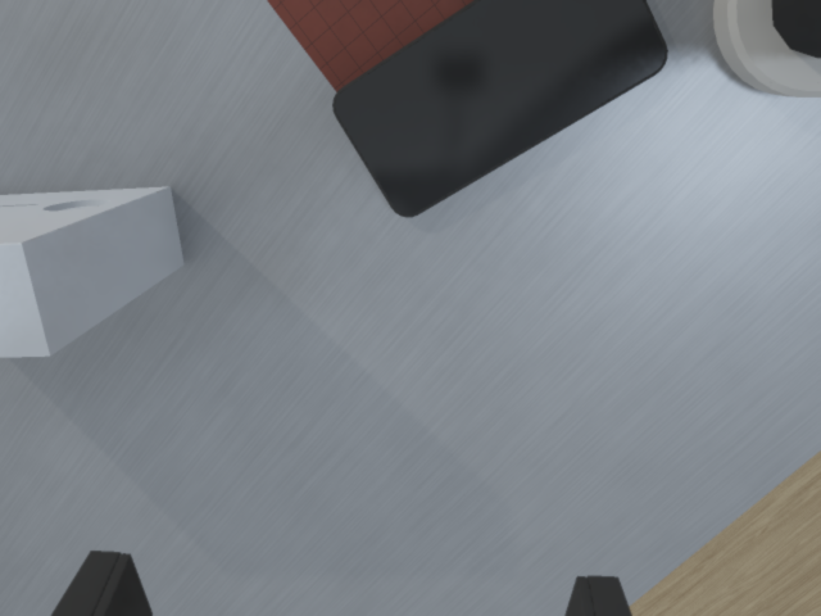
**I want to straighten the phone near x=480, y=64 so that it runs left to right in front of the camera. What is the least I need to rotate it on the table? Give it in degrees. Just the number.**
31

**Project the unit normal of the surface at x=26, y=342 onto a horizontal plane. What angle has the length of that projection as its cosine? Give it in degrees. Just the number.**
90

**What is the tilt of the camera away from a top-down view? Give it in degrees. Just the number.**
20

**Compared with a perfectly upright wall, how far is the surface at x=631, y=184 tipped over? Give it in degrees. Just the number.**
90

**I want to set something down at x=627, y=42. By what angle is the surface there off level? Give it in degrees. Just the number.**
0

